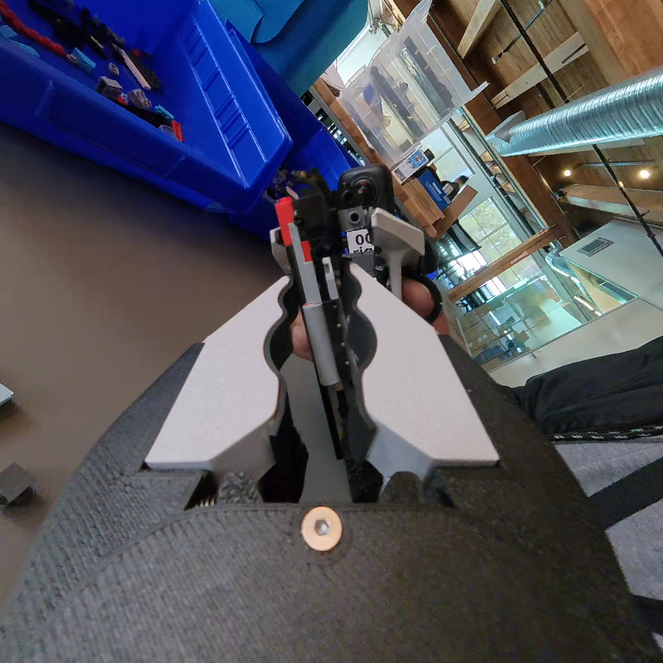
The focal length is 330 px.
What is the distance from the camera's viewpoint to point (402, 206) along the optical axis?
5.091 ft

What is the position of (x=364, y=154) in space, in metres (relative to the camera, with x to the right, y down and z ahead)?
(0.149, -0.814, 1.454)

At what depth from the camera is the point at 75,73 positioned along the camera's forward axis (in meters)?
0.251

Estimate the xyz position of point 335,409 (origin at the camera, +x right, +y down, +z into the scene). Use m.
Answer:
(0.002, 0.032, 0.139)

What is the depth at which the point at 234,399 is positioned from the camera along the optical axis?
77 mm

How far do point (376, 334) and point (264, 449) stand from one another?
44 mm

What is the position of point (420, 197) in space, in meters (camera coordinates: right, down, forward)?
(0.415, -0.633, 1.511)

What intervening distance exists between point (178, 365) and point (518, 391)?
44.7 centimetres

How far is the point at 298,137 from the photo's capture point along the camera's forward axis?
21.30 inches

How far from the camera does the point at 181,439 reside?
6.8 cm

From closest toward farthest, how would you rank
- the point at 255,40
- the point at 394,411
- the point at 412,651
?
the point at 412,651 → the point at 394,411 → the point at 255,40

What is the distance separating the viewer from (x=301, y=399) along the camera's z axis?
0.874 feet

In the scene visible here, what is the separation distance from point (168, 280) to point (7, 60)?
130 millimetres

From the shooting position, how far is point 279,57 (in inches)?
17.47

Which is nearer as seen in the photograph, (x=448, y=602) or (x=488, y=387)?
(x=448, y=602)

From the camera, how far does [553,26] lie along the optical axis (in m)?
3.804

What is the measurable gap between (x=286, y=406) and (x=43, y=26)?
1.241ft

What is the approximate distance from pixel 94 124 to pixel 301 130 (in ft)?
1.386

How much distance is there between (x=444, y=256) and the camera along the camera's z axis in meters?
2.384

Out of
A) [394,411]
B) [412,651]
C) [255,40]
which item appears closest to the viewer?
[412,651]

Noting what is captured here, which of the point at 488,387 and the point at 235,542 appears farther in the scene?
the point at 488,387

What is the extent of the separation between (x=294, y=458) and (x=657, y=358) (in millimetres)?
361

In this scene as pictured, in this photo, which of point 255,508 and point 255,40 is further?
point 255,40
